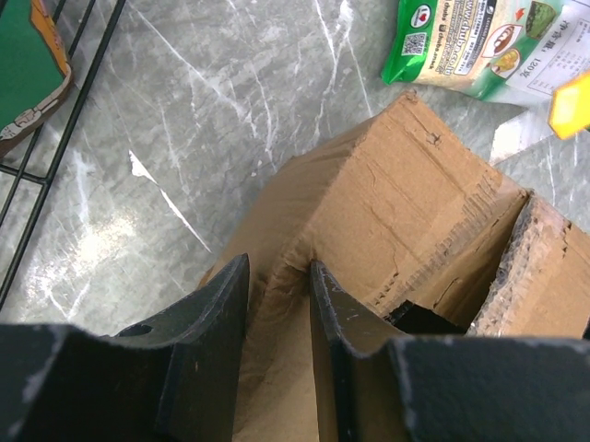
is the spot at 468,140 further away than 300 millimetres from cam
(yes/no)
Yes.
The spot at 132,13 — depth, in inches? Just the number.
10.7
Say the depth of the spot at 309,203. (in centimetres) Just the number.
14.9
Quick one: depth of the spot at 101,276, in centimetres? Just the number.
27.2
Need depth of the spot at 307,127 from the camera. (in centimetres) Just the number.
32.3
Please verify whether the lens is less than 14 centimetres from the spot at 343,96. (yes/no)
No.
